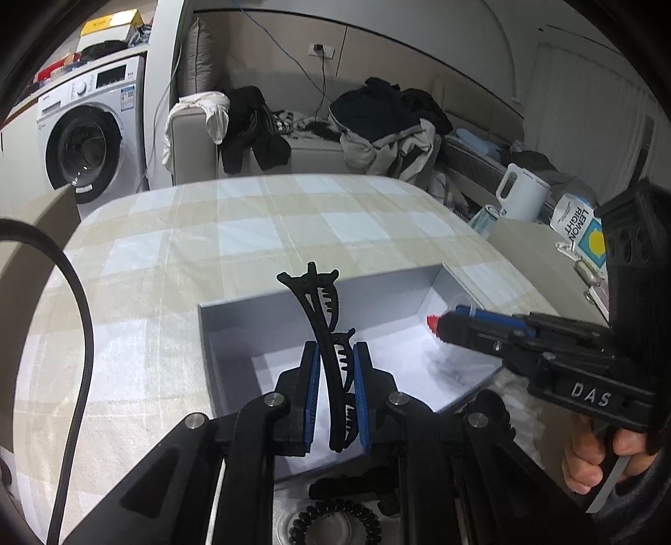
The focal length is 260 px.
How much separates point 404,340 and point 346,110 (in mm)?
1281

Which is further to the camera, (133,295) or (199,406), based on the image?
(133,295)

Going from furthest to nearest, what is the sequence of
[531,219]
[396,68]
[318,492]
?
[396,68]
[531,219]
[318,492]

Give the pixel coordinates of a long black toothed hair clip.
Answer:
(325, 323)

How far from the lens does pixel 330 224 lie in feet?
1.121

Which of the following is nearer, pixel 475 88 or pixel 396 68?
pixel 396 68

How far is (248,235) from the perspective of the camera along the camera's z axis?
293mm

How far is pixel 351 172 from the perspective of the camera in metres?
1.125

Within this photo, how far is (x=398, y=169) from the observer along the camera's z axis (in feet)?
4.047

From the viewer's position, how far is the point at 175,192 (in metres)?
0.353

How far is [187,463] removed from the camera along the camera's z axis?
0.048 meters

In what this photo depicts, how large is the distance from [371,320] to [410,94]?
1.487 metres

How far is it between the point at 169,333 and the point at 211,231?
0.503ft

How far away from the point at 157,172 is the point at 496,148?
2516 millimetres

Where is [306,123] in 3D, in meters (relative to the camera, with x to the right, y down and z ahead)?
(-0.147, -0.840, 1.137)

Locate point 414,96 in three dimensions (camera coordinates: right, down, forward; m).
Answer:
(0.450, -1.071, 1.117)

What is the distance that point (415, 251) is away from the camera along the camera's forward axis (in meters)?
0.333

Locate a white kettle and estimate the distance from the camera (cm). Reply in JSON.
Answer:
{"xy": [520, 197], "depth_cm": 72.0}

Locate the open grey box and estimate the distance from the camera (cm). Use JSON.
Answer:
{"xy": [269, 327], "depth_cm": 16.3}

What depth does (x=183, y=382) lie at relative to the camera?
0.152 meters
